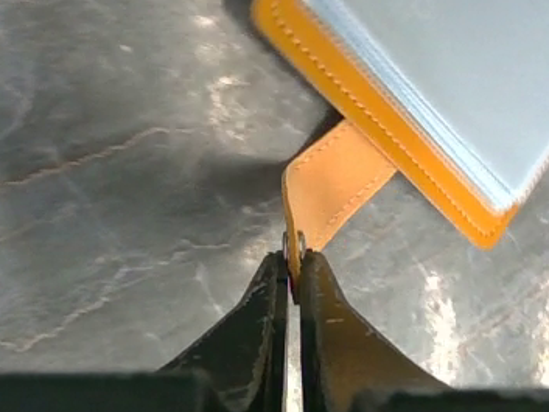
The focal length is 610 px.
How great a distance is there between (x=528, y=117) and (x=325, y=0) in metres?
0.076

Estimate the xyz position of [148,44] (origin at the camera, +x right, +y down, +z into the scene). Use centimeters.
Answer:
(-2.8, -3.6, 13.5)

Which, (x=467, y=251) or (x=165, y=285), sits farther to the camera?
(x=467, y=251)

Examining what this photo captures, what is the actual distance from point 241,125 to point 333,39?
0.030 meters

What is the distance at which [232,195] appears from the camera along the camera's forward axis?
0.155m

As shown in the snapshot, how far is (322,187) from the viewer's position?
162 millimetres

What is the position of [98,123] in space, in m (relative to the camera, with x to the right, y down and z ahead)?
(-0.039, -0.018, 0.136)

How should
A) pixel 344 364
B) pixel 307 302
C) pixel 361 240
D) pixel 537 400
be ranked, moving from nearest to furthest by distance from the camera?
pixel 537 400 → pixel 344 364 → pixel 307 302 → pixel 361 240

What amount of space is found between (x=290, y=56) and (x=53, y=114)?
5.4 cm

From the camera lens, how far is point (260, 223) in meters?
0.161

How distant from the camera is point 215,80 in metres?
0.143

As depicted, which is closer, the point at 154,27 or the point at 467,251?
the point at 154,27

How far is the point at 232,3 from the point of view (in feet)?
0.455

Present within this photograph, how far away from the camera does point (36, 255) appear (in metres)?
0.141

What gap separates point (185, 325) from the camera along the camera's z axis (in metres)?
0.163

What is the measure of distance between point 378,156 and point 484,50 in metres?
0.040

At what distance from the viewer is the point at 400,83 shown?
0.152 m

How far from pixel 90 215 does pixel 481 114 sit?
0.106 m

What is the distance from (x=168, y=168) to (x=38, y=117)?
3.1cm

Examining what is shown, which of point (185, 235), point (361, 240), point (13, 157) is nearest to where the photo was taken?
point (13, 157)

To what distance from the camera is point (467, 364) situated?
212 millimetres

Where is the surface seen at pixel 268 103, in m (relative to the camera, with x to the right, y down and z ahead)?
(-0.001, -0.025, 0.150)
